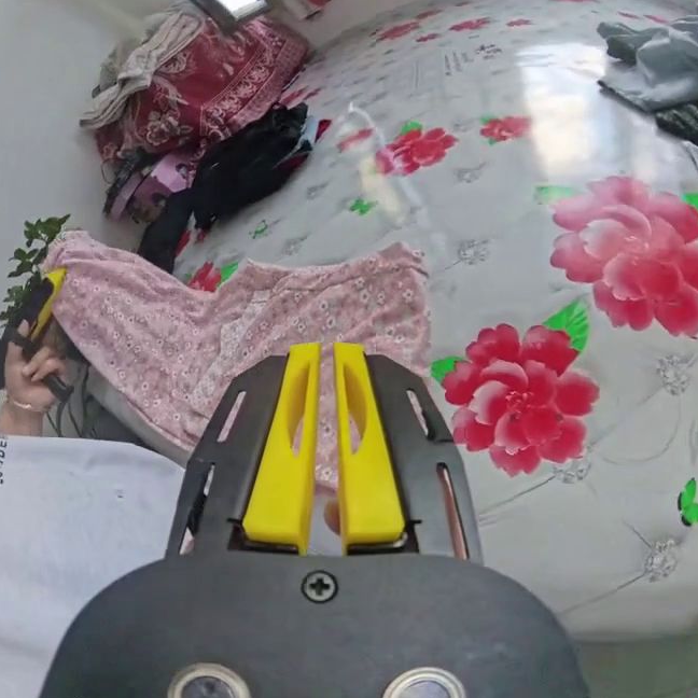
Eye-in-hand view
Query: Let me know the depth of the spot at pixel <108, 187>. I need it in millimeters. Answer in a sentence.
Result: The spot at pixel <108, 187> is at a depth of 1054 mm.
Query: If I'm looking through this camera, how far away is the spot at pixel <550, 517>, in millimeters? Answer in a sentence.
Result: Looking through the camera, the spot at pixel <550, 517> is about 209 mm away.
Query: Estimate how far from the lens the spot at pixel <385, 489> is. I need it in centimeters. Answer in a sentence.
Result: Relative to the camera, the spot at pixel <385, 489> sits at a depth of 6.8 cm.
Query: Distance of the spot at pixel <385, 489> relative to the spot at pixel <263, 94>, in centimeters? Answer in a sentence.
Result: The spot at pixel <385, 489> lies at a distance from the spot at pixel <263, 94> of about 168.5 cm.
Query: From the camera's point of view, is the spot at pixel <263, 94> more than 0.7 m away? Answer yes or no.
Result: yes
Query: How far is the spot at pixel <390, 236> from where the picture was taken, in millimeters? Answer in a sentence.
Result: The depth of the spot at pixel <390, 236> is 435 mm.
